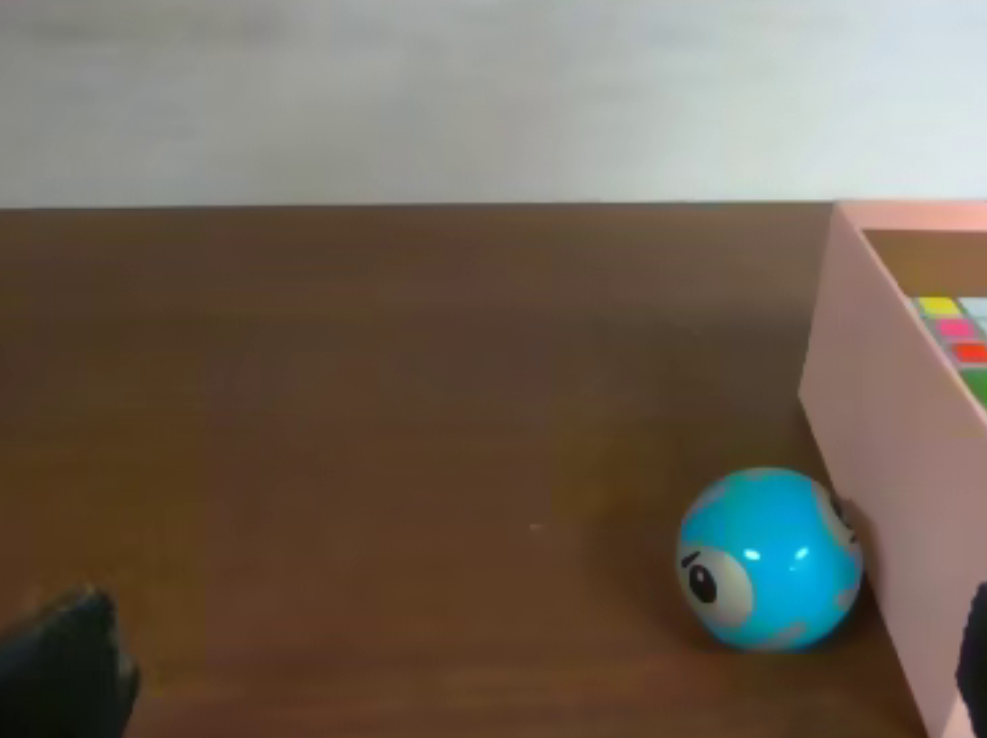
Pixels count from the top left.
- To grab the blue ball, should the operator jog the gripper to the right or left, as seen in the camera image?
- Right.
- To move the blue ball toward the middle of the image, do I slide it left or right?
- Left.
